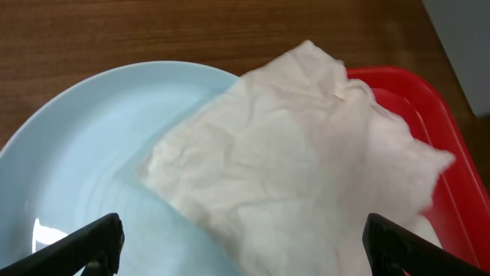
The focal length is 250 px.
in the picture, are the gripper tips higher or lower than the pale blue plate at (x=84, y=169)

lower

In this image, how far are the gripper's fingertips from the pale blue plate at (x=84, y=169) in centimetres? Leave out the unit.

11.2

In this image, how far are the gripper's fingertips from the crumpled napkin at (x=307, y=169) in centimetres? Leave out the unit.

7.5

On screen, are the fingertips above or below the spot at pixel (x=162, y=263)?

above

